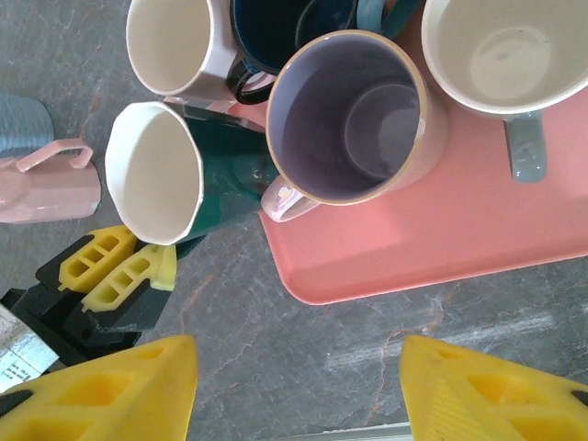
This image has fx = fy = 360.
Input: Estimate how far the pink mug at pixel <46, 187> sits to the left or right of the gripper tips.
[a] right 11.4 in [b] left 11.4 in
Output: b
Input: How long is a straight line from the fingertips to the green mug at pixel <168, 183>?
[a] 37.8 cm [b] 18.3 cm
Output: b
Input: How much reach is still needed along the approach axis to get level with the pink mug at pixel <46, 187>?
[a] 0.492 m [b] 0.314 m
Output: b
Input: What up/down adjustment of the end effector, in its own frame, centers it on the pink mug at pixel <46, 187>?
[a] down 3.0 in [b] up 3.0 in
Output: a
